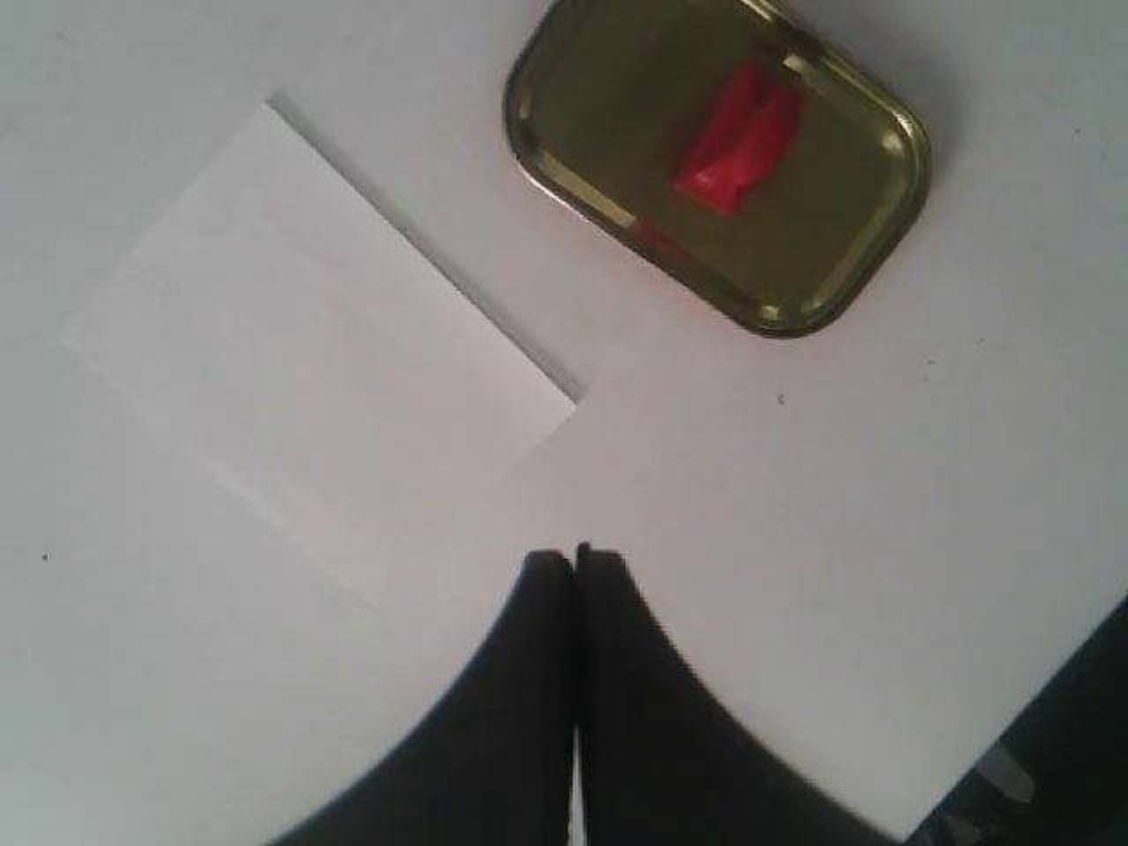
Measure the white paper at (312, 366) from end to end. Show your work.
Actual size ≈ 13.8 cm
Edge pixels: (162, 220), (459, 508)
Apparent size = sqrt((459 - 162)^2 + (508 - 220)^2) = 414 px
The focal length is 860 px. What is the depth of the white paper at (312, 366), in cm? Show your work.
Depth = focal length * actual size / apparent size = 860 * 13.8 / 414 = 28.7 cm
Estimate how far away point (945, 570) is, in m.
0.316
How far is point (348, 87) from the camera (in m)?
0.278
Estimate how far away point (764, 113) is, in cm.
25.2
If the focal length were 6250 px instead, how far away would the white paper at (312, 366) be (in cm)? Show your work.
Depth = focal length * actual size / apparent size = 6250 * 13.8 / 414 = 208.3 cm
